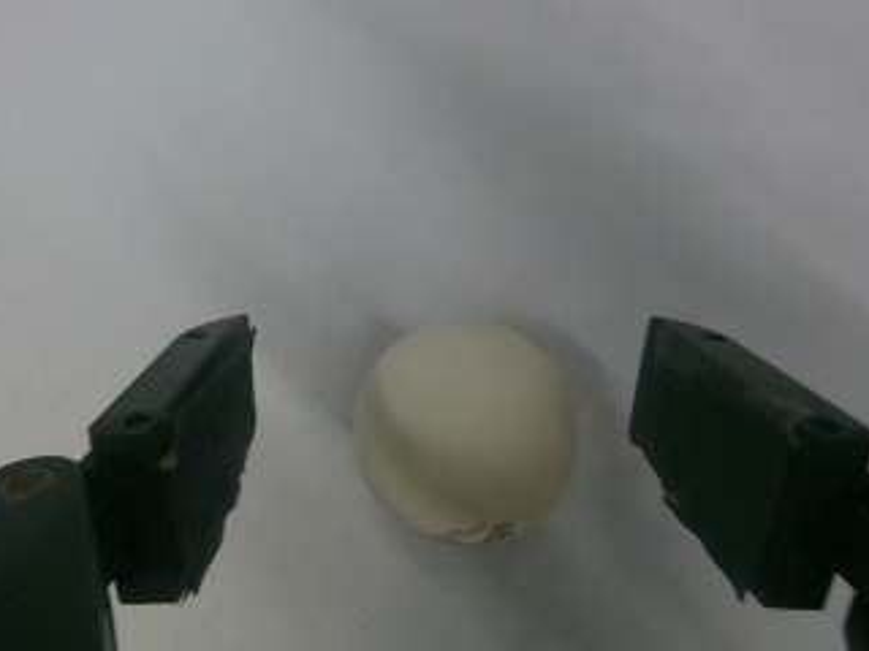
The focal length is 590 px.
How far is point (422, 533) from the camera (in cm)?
12.0
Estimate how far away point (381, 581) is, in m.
0.131
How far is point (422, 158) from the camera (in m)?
0.134
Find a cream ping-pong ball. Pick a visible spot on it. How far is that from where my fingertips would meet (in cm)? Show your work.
Where the fingertips would meet: at (431, 359), depth ≈ 11.2 cm
Cream ping-pong ball: at (463, 416), depth ≈ 11.6 cm
Ahead = object depth - fingertip depth = 11.6 - 11.2 = 0.4 cm
Right of the fingertips ≈ 0.7 cm
Down from the fingertips ≈ 1.1 cm
Total distance = √(ahead² + right² + down²) = √(0.4² + 0.7² + 1.1²) = 1.4 cm
